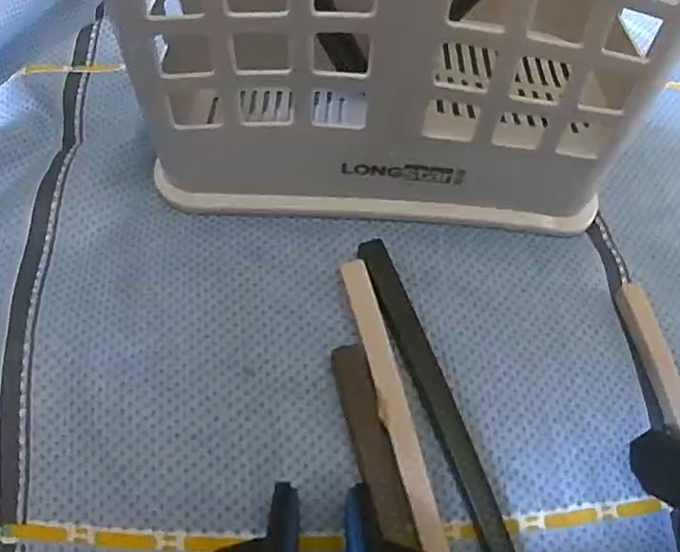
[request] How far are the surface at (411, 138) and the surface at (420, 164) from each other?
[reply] 1.1 cm
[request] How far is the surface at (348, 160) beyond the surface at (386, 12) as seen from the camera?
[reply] 4.3 cm
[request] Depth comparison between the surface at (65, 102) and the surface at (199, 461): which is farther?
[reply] the surface at (65, 102)
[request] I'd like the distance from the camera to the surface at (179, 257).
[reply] 17.1 cm
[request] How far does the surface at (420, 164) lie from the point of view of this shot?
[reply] 17.1 cm
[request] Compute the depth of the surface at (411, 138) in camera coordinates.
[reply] 16.3 cm
